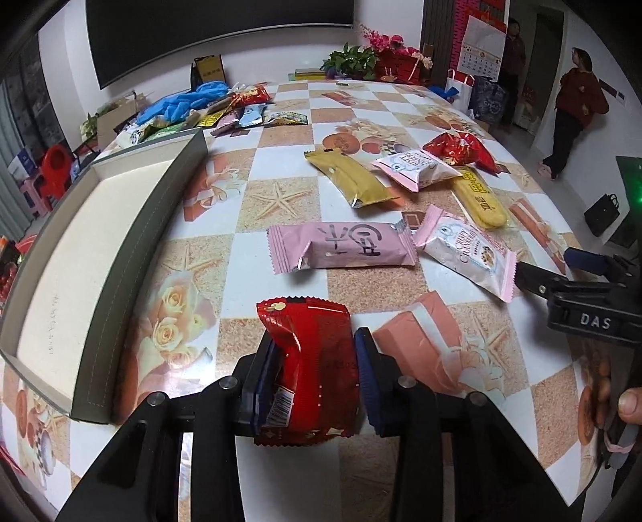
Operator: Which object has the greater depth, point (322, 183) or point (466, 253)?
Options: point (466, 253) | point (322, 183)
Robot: point (322, 183)
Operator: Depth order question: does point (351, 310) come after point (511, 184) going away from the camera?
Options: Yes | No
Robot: No
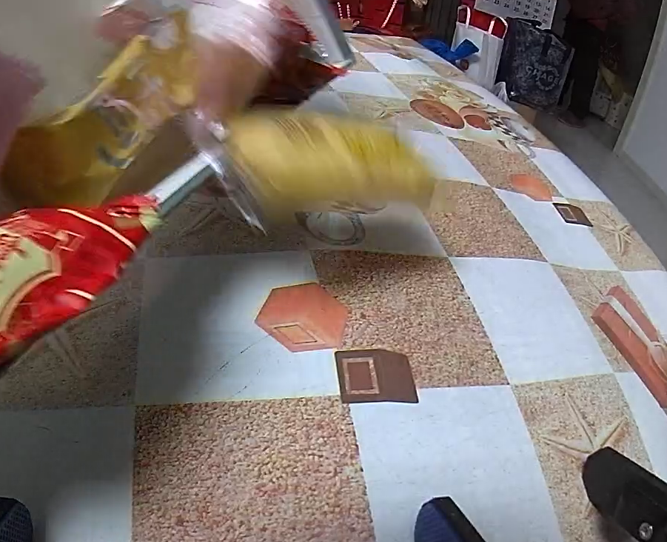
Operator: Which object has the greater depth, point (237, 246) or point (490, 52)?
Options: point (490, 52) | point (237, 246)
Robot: point (490, 52)
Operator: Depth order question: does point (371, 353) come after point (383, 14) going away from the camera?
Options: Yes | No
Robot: No
